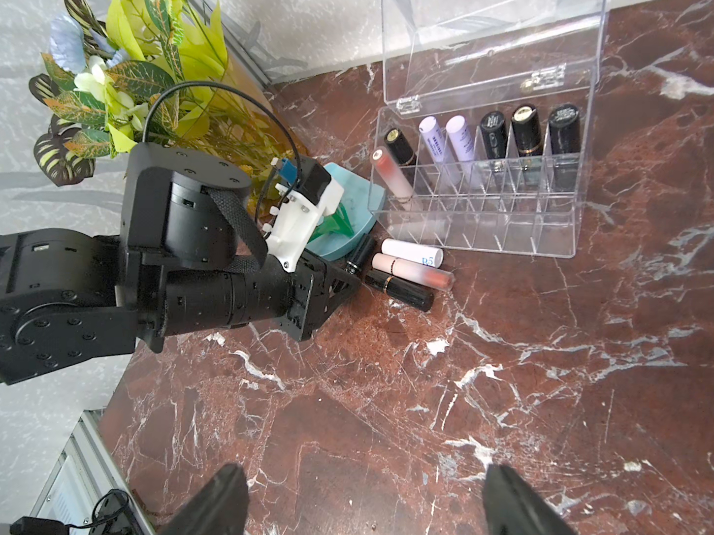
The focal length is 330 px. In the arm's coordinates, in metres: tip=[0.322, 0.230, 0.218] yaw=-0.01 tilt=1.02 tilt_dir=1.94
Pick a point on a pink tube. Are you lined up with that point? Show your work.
Pink tube: at (393, 177)
Spot straight below the gripper: (506, 468)
Gap right in the image ≈ -0.053 m
Gap up in the image ≈ 0.241 m
Image right, in the arm's axes = (cos(yaw), sin(yaw)) = (cos(-0.01), sin(-0.01)) = (1.000, -0.010)
Image up, in the arm's axes = (-sin(yaw), cos(yaw)) = (0.010, 1.000)
Move = gap right × image right + gap up × image up = -0.053 × (1.000, -0.010) + 0.241 × (0.010, 1.000) = (-0.051, 0.242) m
New position = tip + move = (0.322, 0.230) + (-0.051, 0.242) = (0.271, 0.472) m
Distance to move = √((-0.051)² + 0.242²) = 0.247 m
Lined up (within 0.02 m)? 0.247 ≥ 0.02, so no
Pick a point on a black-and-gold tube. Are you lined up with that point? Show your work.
Black-and-gold tube: at (401, 146)
Spot straight below the gripper: (506, 468)
Gap right in the image ≈ -0.041 m
Gap up in the image ≈ 0.268 m
Image right, in the arm's axes = (cos(yaw), sin(yaw)) = (cos(-0.01), sin(-0.01)) = (1.000, -0.010)
Image up, in the arm's axes = (-sin(yaw), cos(yaw)) = (0.010, 1.000)
Move = gap right × image right + gap up × image up = -0.041 × (1.000, -0.010) + 0.268 × (0.010, 1.000) = (-0.038, 0.268) m
New position = tip + move = (0.322, 0.230) + (-0.038, 0.268) = (0.284, 0.498) m
Distance to move = √((-0.038)² + 0.268²) = 0.271 m
Lined up (within 0.02 m)? 0.271 ≥ 0.02, so no
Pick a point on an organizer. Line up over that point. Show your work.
Organizer: at (515, 236)
Spot straight below the gripper: (506, 468)
Gap right in the image ≈ 0.040 m
Gap up in the image ≈ 0.182 m
Image right, in the arm's axes = (cos(yaw), sin(yaw)) = (cos(-0.01), sin(-0.01)) = (1.000, -0.010)
Image up, in the arm's axes = (-sin(yaw), cos(yaw)) = (0.010, 1.000)
Move = gap right × image right + gap up × image up = 0.040 × (1.000, -0.010) + 0.182 × (0.010, 1.000) = (0.042, 0.182) m
New position = tip + move = (0.322, 0.230) + (0.042, 0.182) = (0.364, 0.412) m
Distance to move = √(0.042² + 0.182²) = 0.187 m
Lined up before moving (within 0.02 m)? 0.187 ≥ 0.02, so no
